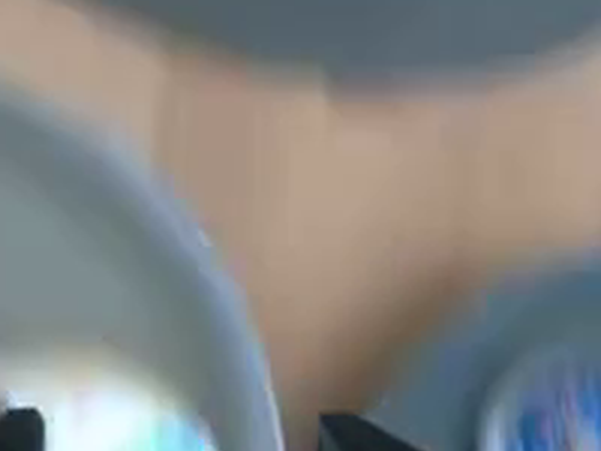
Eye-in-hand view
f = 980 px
Input: please estimate depth for pixel 524,344
Output: approximately 10.9 in
Input: I'd like to know which is nearer the camera: pixel 142,341 or pixel 395,242.
Output: pixel 142,341
Input: Camera distance of pixel 308,323?
Output: approximately 9.8 in
